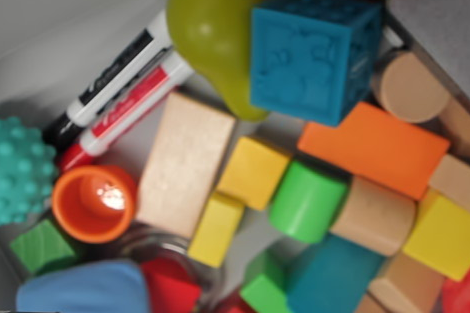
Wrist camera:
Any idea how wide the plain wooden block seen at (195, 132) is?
Probably around 4.5 cm.
